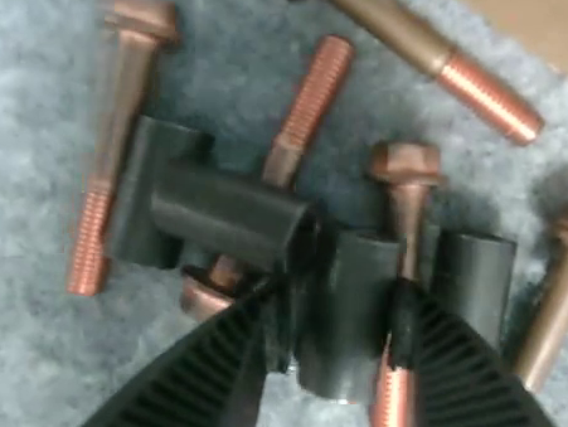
Q1. depth of the spot at pixel 329,226
A1. about 0.118m

Q2. How far does the camera sit from the hex bolt at 404,207?
A2. about 0.129m

Q3. depth check: the spot at pixel 452,409 vs the spot at pixel 40,347, which is farther
A3. the spot at pixel 40,347

Q4. Compute the depth of the spot at pixel 559,207 in camera coordinates.
A4. about 0.134m

